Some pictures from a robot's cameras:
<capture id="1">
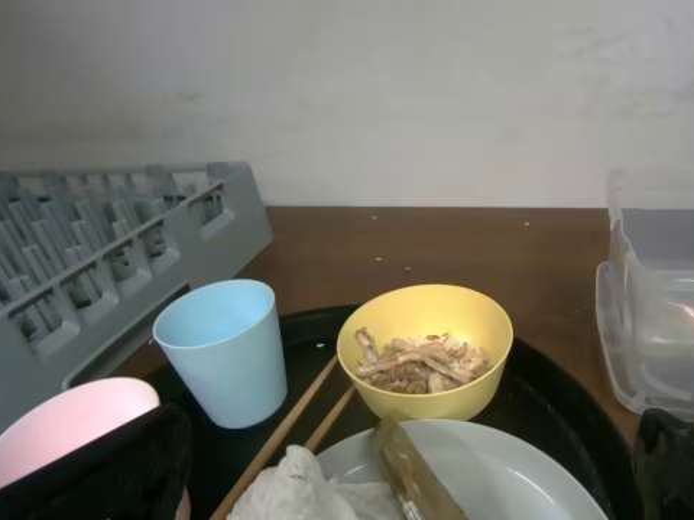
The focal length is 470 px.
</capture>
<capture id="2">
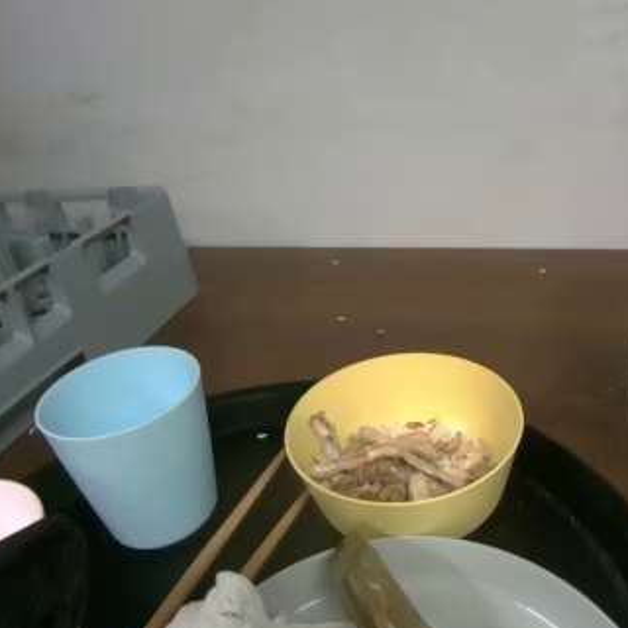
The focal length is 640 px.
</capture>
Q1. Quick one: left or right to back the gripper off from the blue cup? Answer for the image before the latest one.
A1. right

